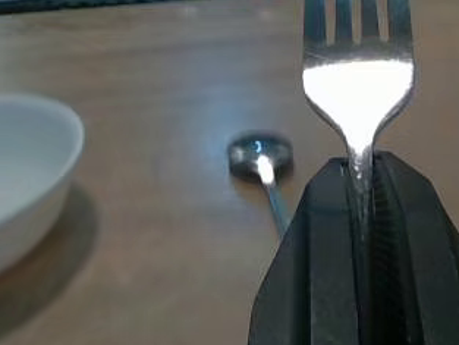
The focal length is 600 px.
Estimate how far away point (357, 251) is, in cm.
8.0
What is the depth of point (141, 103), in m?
0.44
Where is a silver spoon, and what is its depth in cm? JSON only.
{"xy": [258, 156], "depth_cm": 34.2}
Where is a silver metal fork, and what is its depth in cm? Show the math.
Location: (357, 75)
Edges: (304, 59), (412, 59)
Size in the image = 412 − 304 = 108 px
Physical size ≈ 2.3 cm
Depth = focal length × physical size / size in the image = 600 × 2.3 / 108 = 12.8 cm
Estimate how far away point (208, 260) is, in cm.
28.0
